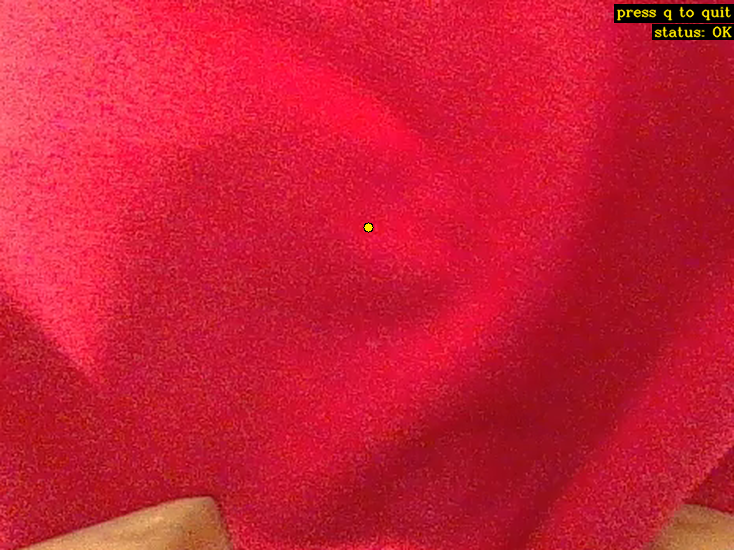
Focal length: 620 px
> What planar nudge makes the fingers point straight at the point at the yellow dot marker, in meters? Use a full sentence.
The planar move that aligns the end effector with the point at the yellow dot marker is 0.005 meters to the left and 0.045 meters up.
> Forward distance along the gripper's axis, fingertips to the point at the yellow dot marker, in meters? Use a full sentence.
Depth-wise, along the approach, the point at the yellow dot marker lies in front of the fingers by 0.006 meters.
